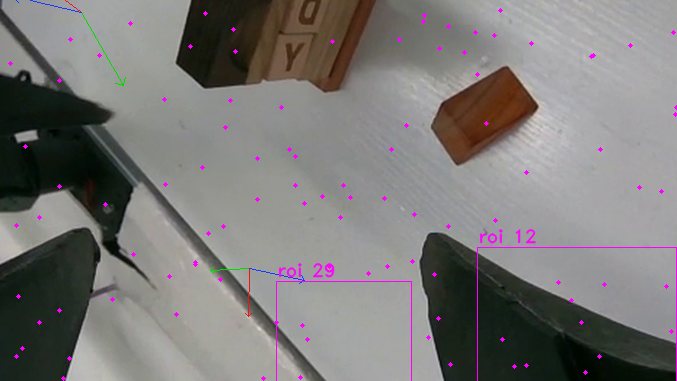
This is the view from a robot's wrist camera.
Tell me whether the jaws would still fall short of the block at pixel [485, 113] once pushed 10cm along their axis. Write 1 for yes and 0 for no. 1
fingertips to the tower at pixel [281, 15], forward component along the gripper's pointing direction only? 18.4cm
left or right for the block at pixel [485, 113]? right
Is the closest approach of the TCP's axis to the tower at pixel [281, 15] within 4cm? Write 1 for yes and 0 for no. 0
